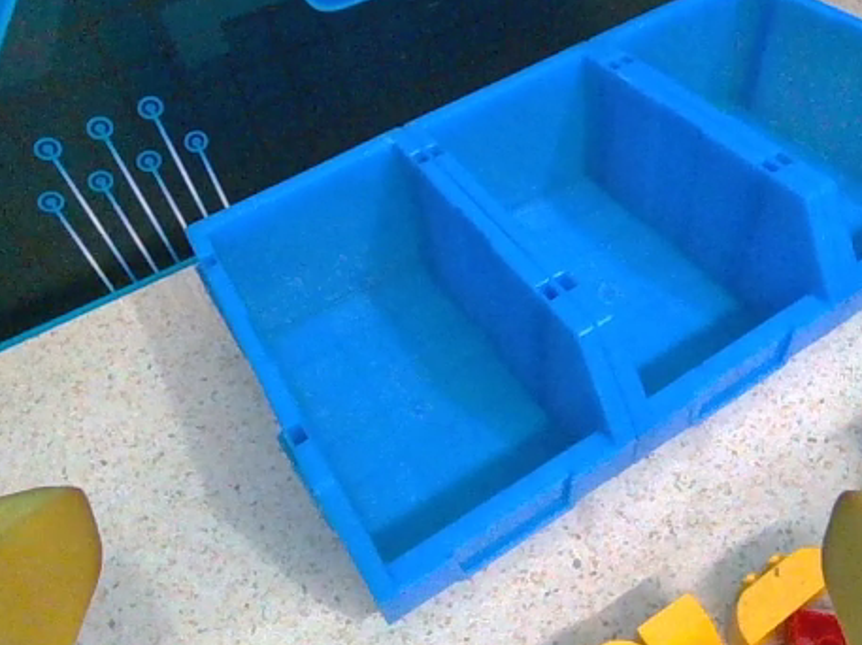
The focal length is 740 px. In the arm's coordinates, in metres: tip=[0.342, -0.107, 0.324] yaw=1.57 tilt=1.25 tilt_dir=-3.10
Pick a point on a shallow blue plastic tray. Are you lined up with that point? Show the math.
Shallow blue plastic tray: at (489, 304)
Spot straight below the gripper: below the image
Offset right in the image ≈ -0.011 m
Offset up in the image ≈ 0.256 m
Image right, in the arm's axes = (cos(yaw), sin(yaw)) = (cos(1.57), sin(1.57)) = (0.001, 1.000)
Image up, in the arm's axes = (-sin(yaw), cos(yaw)) = (-1.000, 0.001)
Move = offset right × image right + offset up × image up = -0.011 × (0.001, 1.000) + 0.256 × (-1.000, 0.001) = (-0.256, -0.011) m
Goal = tip + move = (0.342, -0.107) + (-0.256, -0.011) = (0.086, -0.118) m
Length of the move = √((-0.256)² + (-0.011)²) = 0.256 m
Lined up (within 0.02 m)? 0.256 ≥ 0.02, so no
